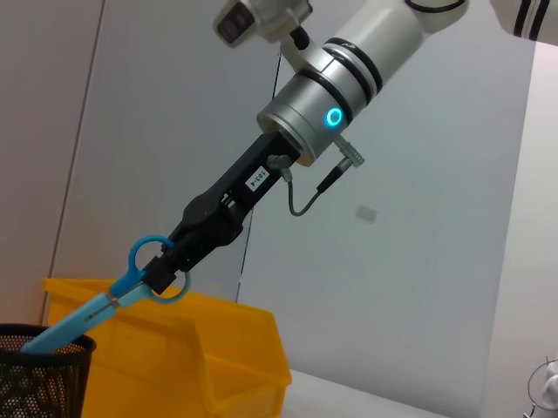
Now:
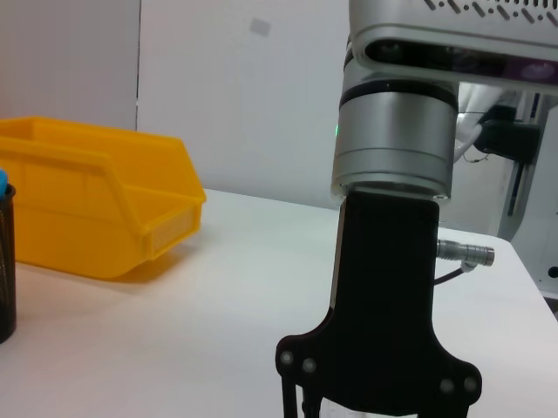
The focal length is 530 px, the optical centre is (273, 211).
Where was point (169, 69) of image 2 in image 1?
[275, 248]
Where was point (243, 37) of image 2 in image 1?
[349, 223]
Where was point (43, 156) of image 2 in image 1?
[134, 316]
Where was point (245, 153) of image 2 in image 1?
[342, 338]
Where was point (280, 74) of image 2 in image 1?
[384, 260]
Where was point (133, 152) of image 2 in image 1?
[224, 323]
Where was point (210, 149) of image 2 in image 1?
[306, 330]
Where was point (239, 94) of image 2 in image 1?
[340, 276]
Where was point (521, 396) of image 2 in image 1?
out of view
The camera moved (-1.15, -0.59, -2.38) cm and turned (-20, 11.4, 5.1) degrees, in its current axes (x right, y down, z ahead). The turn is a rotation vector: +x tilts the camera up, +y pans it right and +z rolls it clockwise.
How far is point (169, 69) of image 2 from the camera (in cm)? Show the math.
Same point in image 1: (275, 248)
Lens distortion: small
With the camera's turn undone = (275, 248) rotated by (20, -11.4, -5.1) degrees = (160, 62)
Shift in x = 160 − 169 = -9 px, too small to triangulate
Depth by eye ≈ 87.0 cm
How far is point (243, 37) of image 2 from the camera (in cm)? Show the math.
Same point in image 1: (349, 223)
Lens distortion: small
With the camera's turn undone = (349, 223) rotated by (20, -11.4, -5.1) degrees = (235, 29)
Shift in x = 235 − 243 = -8 px, too small to triangulate
Depth by eye ≈ 83.1 cm
